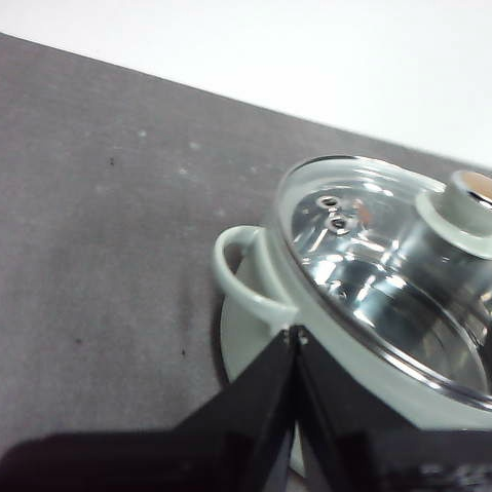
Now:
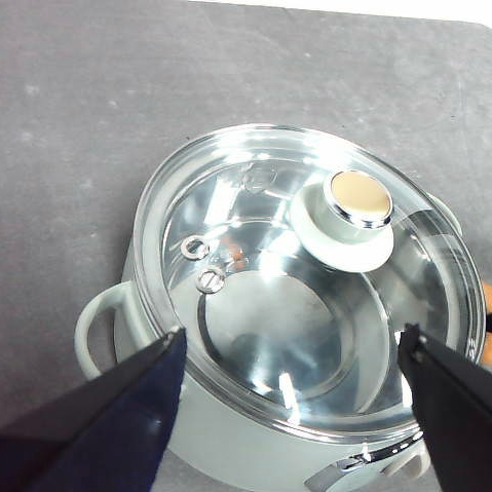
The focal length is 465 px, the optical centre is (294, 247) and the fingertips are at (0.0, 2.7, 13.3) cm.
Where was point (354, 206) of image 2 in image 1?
[483, 195]
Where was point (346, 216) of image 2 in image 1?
[476, 198]
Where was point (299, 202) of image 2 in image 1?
[426, 201]
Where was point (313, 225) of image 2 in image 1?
[440, 217]
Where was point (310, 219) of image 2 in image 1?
[437, 213]
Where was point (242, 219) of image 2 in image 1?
[355, 256]
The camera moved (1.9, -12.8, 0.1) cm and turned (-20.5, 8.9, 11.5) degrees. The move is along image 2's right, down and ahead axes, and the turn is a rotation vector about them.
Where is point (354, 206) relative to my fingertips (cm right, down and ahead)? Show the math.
In image 1: (483, 195)
Lens distortion: small
Without the rotation = (483, 195) rotated by (20.5, -8.9, -11.5) degrees = (388, -14)
Shift in y = -14 − 206 = -220 px
Pixels from centre = -14 − 247 = -261 px
Depth = (focal length × move down − pixels from centre × move ahead) / shift = (465 × (-12.8) − (-261) × 0.1) / (-220) = (-5952 − (-26.1)) / (-220) = -5925.9 / (-220) = 26.9 cm
Right of the camera = (x − centre x) × depth / focal length = (354 − 294) × 26.9 / 465 = 3.5 cm
Down from the camera = (y − centre y) × depth / focal length = (206 − 247) × 26.9 / 465 = -2.4 cm
Offset = (right, down, depth) − fingertips = (3.5, -2.4, 26.9) − (0.0, 2.7, 13.3) = (3.5, -5.1, 13.6) cm
Between the fingers? no
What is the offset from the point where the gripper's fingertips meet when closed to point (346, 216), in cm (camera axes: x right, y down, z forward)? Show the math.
In image 1: (476, 198)
Lens distortion: small
Without the rotation = (476, 198) rotated by (20.5, -8.9, -11.5) degrees = (382, -10)
Shift in y = -10 − 216 = -226 px
Pixels from centre = -10 − 247 = -257 px
Depth = (focal length × move down − pixels from centre × move ahead) / shift = (465 × (-12.8) − (-257) × 0.1) / (-226) = (-5952 − (-25.7)) / (-226) = -5926.3 / (-226) = 26.2 cm
Right of the camera = (x − centre x) × depth / focal length = (346 − 294) × 26.2 / 465 = 2.9 cm
Down from the camera = (y − centre y) × depth / focal length = (216 − 247) × 26.2 / 465 = -1.7 cm
Offset = (right, down, depth) − fingertips = (2.9, -1.7, 26.2) − (0.0, 2.7, 13.3) = (2.9, -4.4, 12.9) cm
Between the fingers? no
